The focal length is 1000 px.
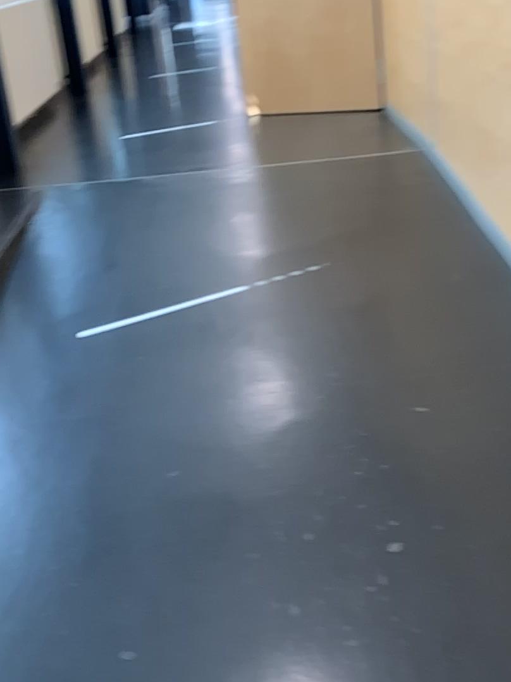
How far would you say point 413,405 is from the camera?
2.95 m

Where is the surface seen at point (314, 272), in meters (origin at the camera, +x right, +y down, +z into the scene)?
(0.23, -0.27, 3.92)

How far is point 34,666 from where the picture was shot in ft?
7.13

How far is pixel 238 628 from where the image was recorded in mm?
2204

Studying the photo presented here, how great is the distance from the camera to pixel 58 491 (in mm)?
2739

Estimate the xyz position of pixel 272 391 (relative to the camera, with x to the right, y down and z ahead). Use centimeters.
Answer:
(5, 15, 311)

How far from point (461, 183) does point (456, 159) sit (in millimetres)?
113

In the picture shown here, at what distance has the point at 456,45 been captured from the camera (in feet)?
13.9

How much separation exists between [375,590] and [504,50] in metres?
2.12

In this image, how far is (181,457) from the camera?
2.83 m

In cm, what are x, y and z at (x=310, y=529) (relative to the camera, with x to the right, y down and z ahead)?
(13, 46, 249)

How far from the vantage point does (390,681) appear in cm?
202

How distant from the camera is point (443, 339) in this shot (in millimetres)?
3306

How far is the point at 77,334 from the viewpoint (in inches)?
142
